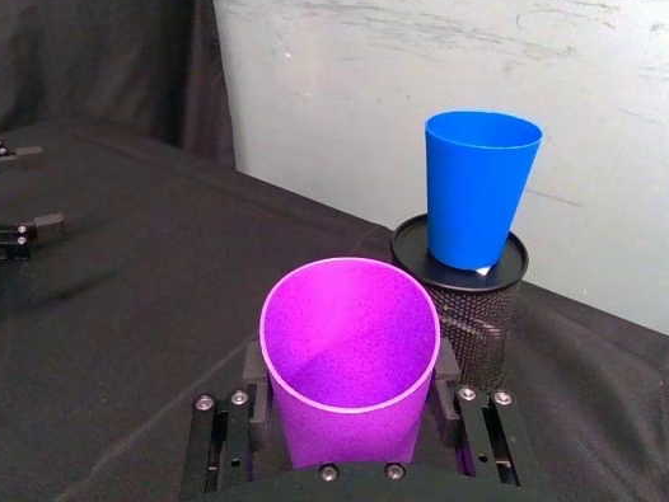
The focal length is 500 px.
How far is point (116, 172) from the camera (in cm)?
63.3
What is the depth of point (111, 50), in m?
0.81
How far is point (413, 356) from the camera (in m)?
0.16
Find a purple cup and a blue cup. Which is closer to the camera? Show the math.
Purple cup: at (347, 324), depth ≈ 17.2 cm
Blue cup: at (481, 153), depth ≈ 25.3 cm
Comparison: 17.2 < 25.3
Answer: purple cup
